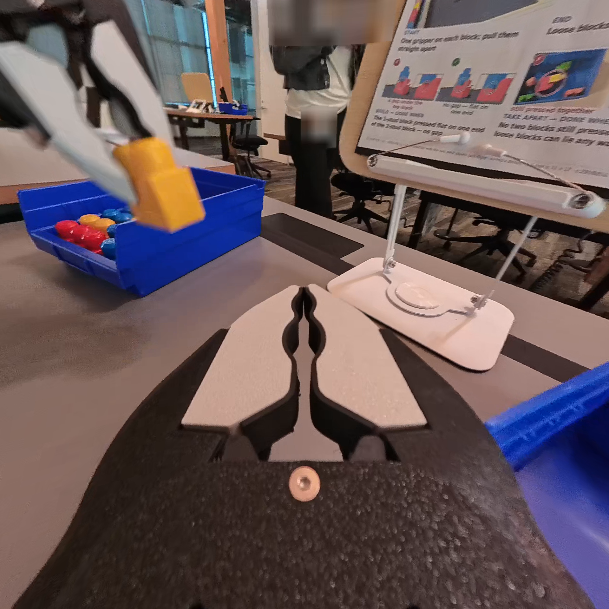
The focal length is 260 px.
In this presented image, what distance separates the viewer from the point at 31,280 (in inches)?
14.08

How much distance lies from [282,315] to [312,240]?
17.53 inches

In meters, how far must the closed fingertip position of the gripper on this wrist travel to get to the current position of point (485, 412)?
0.217

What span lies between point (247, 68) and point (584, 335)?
263.51 inches

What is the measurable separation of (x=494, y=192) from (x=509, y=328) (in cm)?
18.4

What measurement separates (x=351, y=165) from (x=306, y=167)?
129.7cm

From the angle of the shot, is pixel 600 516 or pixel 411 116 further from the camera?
pixel 411 116

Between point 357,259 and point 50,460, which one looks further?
point 357,259

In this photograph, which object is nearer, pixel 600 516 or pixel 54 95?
pixel 54 95

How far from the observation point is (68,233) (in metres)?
0.366

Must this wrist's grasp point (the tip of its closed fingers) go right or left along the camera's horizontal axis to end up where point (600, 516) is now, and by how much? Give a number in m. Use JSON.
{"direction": "right", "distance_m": 0.203}

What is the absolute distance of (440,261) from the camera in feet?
1.564

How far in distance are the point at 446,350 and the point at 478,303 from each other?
96 millimetres

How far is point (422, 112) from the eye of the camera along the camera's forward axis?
0.895 feet

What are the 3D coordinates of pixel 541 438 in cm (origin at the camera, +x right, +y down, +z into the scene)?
(14.9, 8.4, 16.1)

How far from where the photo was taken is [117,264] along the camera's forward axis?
11.38 inches

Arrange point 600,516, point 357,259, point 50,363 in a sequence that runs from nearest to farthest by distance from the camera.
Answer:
point 600,516 < point 50,363 < point 357,259

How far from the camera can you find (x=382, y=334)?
93mm

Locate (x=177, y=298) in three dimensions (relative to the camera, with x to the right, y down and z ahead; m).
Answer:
(-0.171, -0.007, 0.344)

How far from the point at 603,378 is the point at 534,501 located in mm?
101

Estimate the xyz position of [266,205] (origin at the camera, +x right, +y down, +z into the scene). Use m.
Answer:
(-0.103, -0.270, 0.694)

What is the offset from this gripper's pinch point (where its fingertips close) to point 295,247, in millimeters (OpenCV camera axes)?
(-18, -100, 348)

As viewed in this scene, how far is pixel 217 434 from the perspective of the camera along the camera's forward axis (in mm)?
62

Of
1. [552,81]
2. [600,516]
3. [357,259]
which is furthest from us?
[357,259]

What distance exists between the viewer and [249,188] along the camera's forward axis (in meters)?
0.433

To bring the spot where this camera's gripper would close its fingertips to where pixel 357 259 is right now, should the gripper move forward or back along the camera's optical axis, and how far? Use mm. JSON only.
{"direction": "forward", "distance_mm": 322}

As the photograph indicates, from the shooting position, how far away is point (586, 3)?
194 mm
